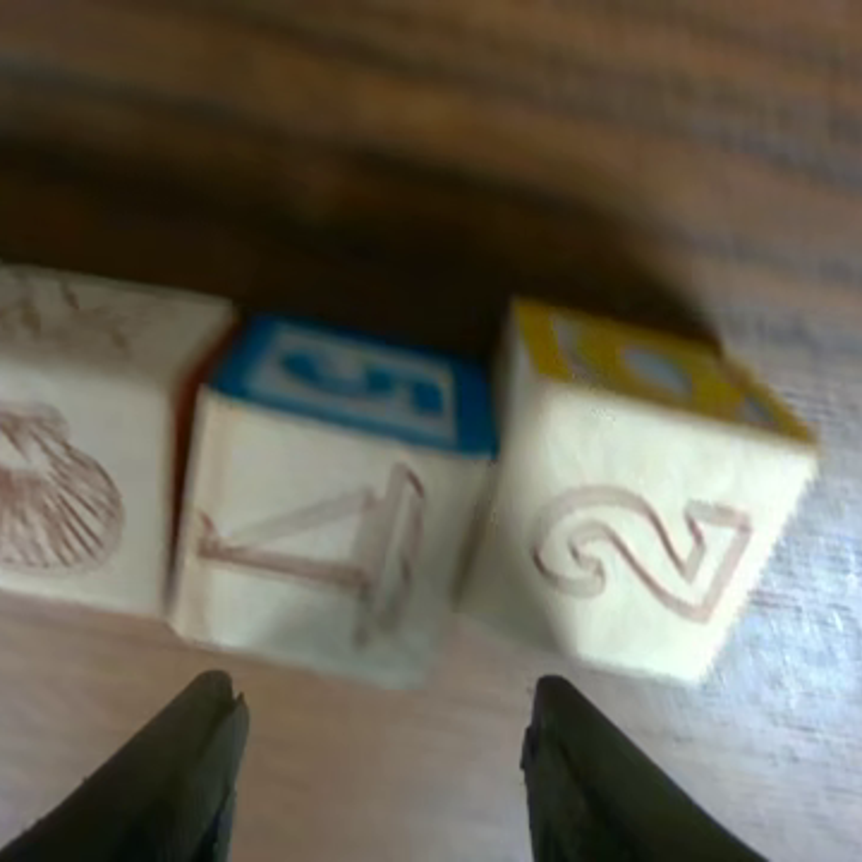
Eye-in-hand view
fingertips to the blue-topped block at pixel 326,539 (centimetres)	2.8
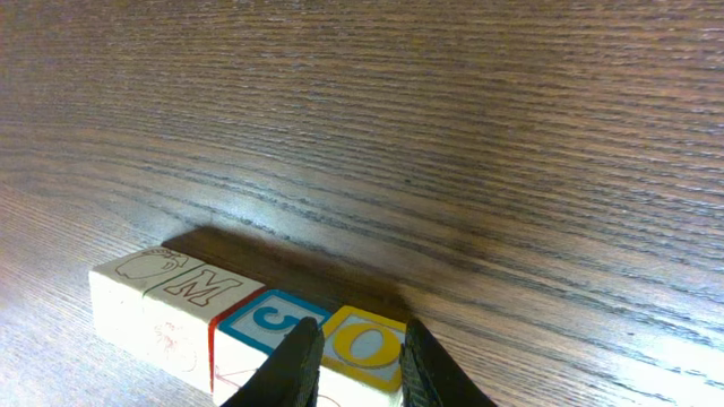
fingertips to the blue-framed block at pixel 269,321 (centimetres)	3.8
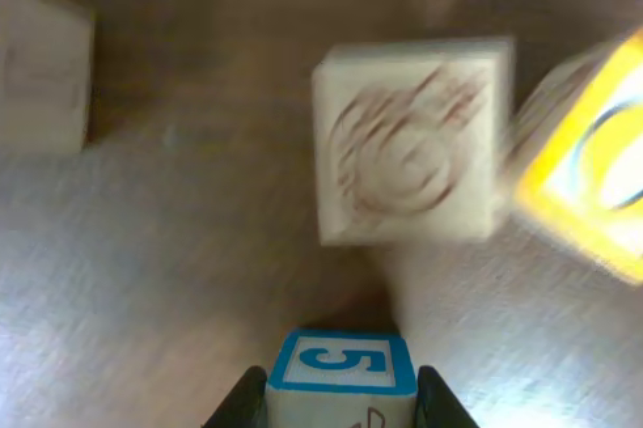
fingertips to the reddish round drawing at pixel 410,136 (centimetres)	5.8
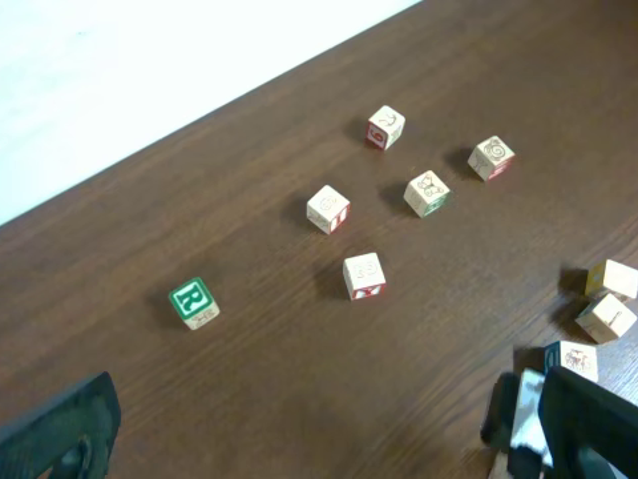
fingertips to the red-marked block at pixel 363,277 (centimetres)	29.5
